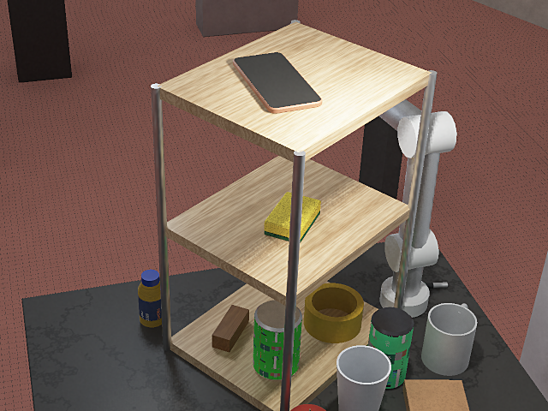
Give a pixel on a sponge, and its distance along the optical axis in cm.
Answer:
[282,217], 138.0 cm

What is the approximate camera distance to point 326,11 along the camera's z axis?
14.663ft

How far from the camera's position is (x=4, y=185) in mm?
3156

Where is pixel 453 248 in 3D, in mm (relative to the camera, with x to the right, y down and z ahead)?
(570, 137, 2948)

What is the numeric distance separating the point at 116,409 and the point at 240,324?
24.4 cm

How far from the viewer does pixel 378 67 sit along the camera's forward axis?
1334 mm

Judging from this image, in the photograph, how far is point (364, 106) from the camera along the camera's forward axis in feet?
4.056

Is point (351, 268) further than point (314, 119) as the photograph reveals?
Yes

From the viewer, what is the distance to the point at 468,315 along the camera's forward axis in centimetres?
151.3

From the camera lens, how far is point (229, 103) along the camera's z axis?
1231 mm

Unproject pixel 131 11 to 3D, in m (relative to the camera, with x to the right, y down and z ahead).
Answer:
(-0.674, -0.917, 4.390)

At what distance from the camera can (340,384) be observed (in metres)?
1.367

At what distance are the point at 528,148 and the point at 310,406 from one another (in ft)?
7.751

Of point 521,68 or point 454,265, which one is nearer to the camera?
point 454,265

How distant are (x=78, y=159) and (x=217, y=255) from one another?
2071mm

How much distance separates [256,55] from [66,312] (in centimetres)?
58.8

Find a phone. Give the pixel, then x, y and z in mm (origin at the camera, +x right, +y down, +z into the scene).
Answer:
[276,82], at (4, -168, 1267)

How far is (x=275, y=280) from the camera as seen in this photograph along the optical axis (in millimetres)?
1300
